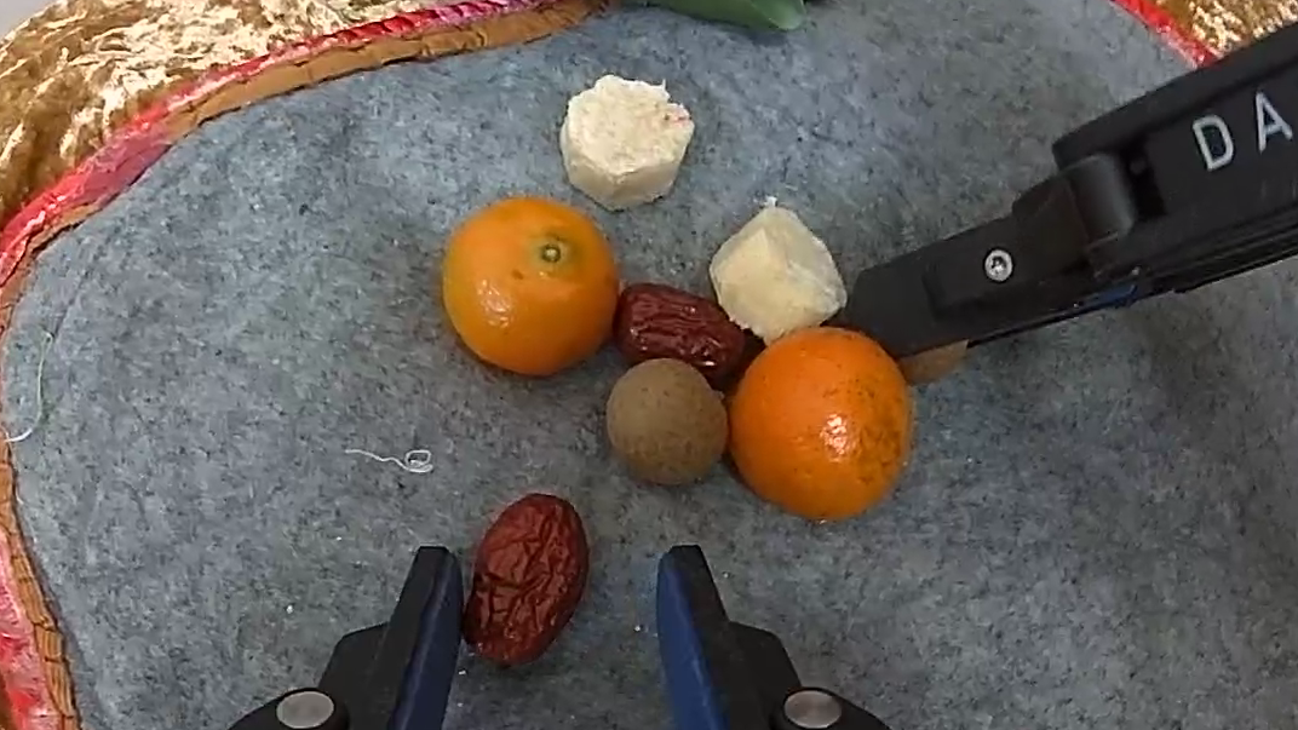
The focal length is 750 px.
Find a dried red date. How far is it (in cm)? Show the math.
Pixel: (529, 578)
Edge pixels: (515, 666), (540, 493)
Apparent span = √((540 − 515)² + (666 − 493)²) = 175 px
Physical span ≈ 3.0 cm
Distance = focal length × physical span ÷ apparent span = 750 × 3.0 ÷ 175 = 12.9 cm
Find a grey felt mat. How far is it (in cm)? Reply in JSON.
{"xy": [1020, 552], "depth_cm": 12.1}
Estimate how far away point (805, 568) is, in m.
0.13
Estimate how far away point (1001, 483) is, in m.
0.13
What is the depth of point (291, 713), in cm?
7.4
